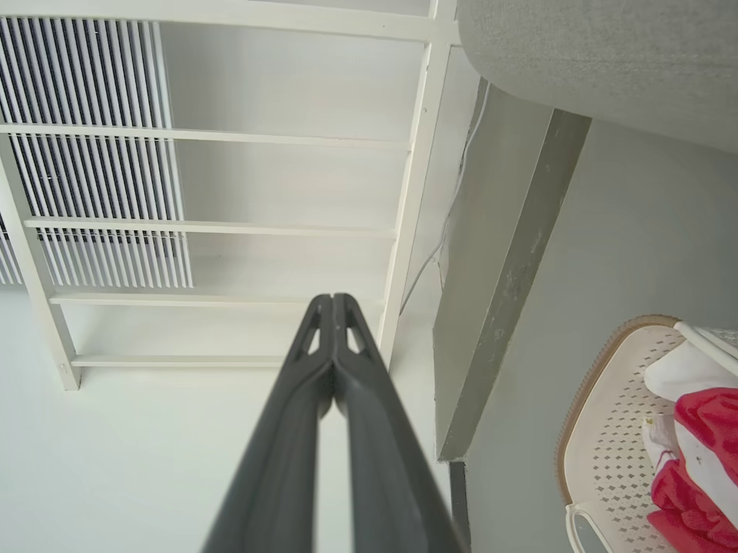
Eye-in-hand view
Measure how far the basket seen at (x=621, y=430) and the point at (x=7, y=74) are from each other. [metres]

1.14 metres

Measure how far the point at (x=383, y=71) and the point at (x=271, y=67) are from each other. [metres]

0.27 metres

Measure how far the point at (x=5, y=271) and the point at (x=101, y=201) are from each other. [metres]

0.52 metres

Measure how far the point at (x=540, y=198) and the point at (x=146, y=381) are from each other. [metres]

1.03 metres

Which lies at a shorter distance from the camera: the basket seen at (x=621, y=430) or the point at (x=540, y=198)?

the basket seen at (x=621, y=430)

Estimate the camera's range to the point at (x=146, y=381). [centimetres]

96 centimetres

